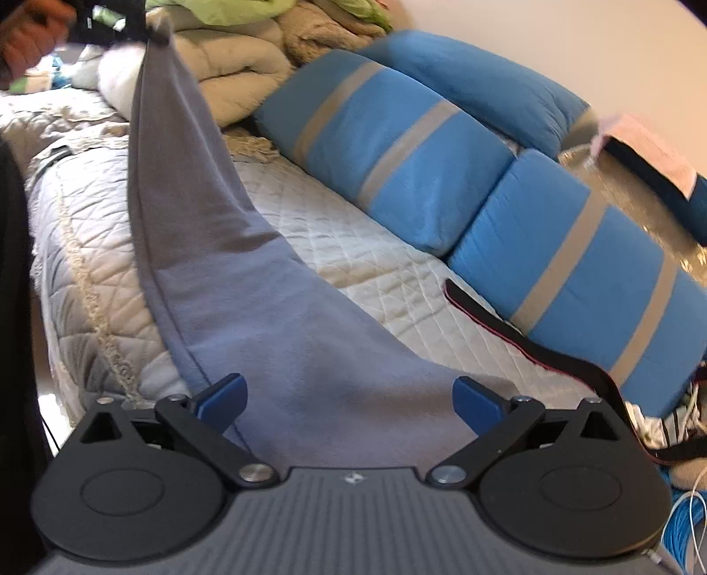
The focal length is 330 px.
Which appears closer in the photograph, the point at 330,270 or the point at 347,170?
the point at 330,270

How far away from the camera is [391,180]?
2.045ft

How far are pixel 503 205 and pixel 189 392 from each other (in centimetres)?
59.3

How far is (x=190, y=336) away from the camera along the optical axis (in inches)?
8.07

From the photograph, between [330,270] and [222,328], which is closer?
[222,328]

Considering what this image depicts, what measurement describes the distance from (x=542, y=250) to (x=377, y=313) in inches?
14.24

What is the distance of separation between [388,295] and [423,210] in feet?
0.860

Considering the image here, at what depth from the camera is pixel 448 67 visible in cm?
64.6

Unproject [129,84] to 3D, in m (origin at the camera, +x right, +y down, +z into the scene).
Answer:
(-0.450, -0.433, 0.439)

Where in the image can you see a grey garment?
[212,220]

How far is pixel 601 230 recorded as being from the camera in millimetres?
473

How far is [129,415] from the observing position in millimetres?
71

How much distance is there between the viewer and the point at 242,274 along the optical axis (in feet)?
0.825

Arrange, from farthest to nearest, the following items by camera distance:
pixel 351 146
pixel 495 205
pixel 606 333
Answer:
pixel 351 146 > pixel 495 205 > pixel 606 333

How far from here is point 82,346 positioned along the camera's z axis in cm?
18.1

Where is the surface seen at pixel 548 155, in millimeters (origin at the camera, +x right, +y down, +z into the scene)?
(443, -321, 590)

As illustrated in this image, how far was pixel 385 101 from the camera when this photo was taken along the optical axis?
24.57 inches

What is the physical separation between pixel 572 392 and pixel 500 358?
143mm
